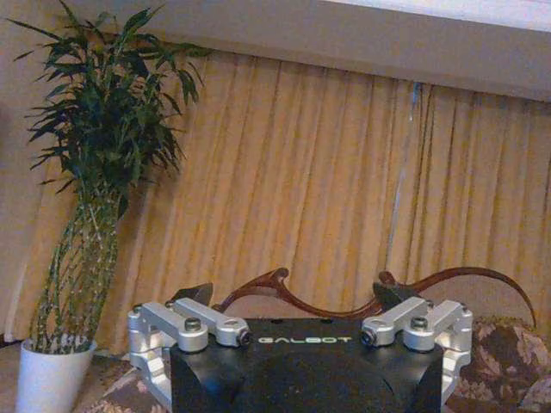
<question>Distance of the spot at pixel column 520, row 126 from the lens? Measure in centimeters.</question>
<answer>240.6 cm</answer>
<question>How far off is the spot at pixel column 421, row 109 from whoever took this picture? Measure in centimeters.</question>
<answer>242.8 cm</answer>
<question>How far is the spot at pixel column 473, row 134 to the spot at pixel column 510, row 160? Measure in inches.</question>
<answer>12.1 in</answer>
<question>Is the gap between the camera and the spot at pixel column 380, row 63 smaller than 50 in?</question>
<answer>no</answer>
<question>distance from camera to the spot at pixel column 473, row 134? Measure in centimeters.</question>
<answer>240.9 cm</answer>
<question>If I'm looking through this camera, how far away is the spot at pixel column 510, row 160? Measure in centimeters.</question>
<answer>238.3 cm</answer>
